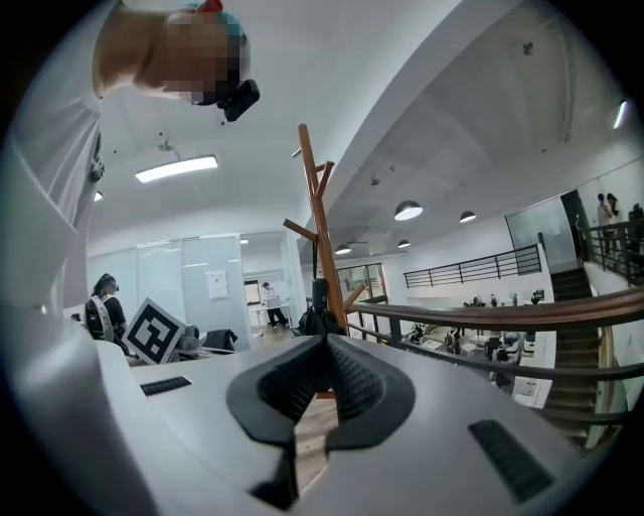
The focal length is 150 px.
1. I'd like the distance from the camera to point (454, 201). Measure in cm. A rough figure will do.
421 cm.
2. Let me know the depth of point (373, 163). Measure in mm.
2845 mm.
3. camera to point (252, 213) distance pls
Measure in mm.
3026 mm.
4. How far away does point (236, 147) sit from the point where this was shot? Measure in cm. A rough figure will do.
213 cm.
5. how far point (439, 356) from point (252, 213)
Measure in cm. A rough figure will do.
356 cm.
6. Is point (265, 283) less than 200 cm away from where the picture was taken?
No.
